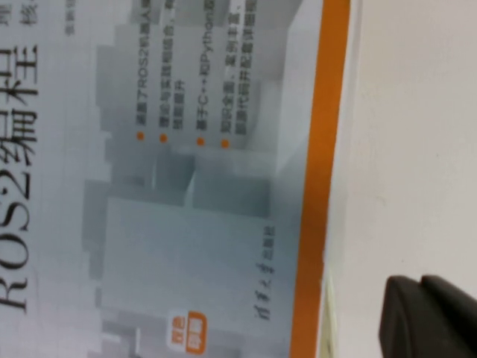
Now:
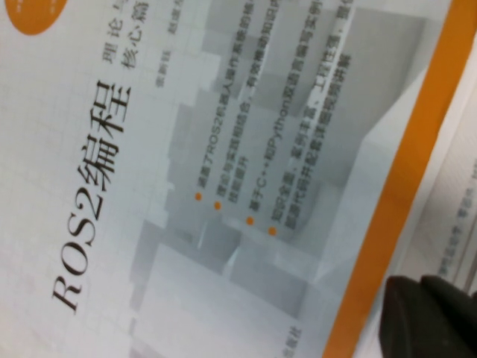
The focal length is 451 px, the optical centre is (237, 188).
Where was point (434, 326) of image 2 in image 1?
on the gripper
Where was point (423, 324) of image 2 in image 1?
on the gripper
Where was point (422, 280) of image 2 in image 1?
on the gripper
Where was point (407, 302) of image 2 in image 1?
on the gripper
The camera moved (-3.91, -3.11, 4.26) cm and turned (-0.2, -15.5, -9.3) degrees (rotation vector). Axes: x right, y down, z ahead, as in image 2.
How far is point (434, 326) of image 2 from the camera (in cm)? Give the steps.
Same point in image 1: it moves with the camera, so can't triangulate
Depth: about 8.9 cm
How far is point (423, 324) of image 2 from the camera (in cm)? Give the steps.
Same point in image 1: it moves with the camera, so can't triangulate
Depth: about 9.0 cm
